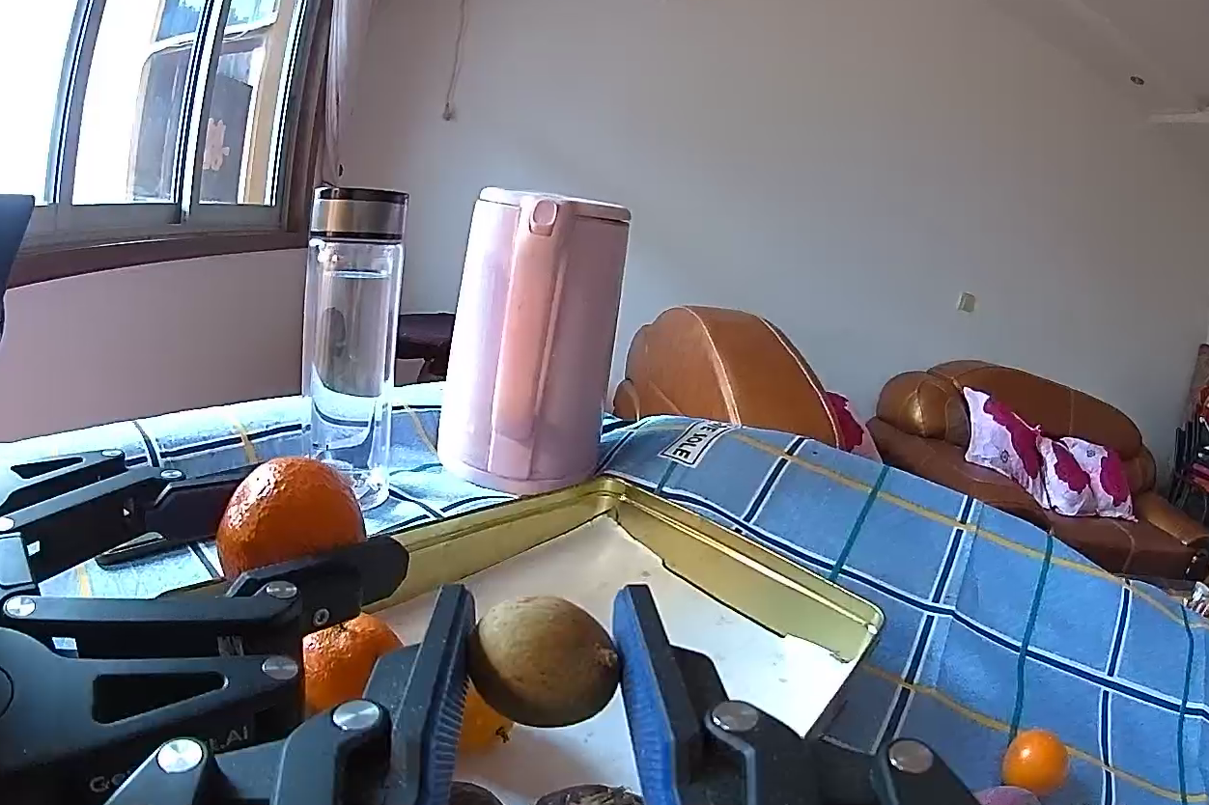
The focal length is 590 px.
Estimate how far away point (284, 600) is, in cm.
11.9
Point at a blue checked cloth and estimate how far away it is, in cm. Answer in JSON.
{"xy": [1006, 631], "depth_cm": 28.9}
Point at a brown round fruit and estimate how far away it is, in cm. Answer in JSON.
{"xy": [545, 662], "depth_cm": 10.0}
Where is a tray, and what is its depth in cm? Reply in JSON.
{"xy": [786, 619], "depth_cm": 29.6}
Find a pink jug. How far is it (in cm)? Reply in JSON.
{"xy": [523, 401], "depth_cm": 38.0}
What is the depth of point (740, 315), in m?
1.510
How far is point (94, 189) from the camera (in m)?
1.089
